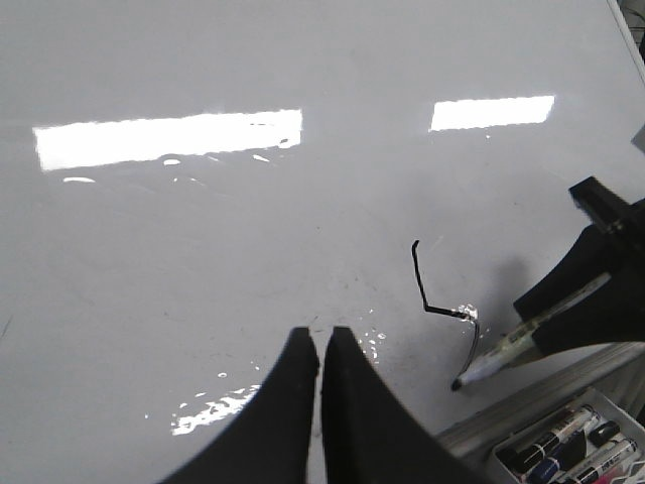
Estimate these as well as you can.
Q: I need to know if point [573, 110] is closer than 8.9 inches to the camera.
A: no
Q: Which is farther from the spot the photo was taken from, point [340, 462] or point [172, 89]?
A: point [172, 89]
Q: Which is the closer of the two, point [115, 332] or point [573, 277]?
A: point [115, 332]
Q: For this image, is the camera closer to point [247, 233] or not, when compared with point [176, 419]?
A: no
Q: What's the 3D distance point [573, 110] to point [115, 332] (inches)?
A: 18.1 inches
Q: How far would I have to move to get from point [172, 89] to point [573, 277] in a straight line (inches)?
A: 10.8 inches
